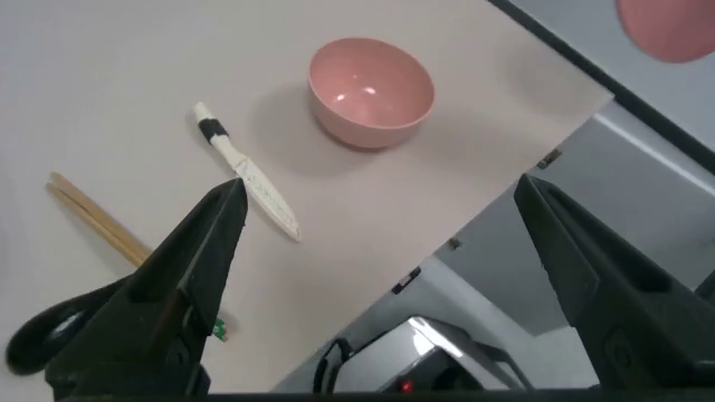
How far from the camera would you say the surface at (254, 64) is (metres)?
0.497 metres
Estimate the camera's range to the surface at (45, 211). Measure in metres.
0.326 metres
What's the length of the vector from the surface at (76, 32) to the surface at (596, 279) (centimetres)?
60.5 centimetres
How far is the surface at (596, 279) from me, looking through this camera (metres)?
0.083 metres
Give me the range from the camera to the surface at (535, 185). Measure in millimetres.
114 millimetres
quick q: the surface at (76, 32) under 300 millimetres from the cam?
no
